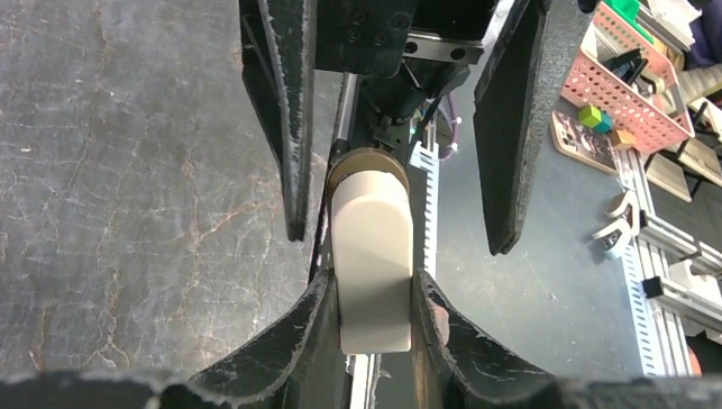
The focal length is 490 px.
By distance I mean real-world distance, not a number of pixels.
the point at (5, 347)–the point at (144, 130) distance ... 182mm
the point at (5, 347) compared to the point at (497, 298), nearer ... the point at (5, 347)
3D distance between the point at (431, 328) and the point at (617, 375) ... 588mm
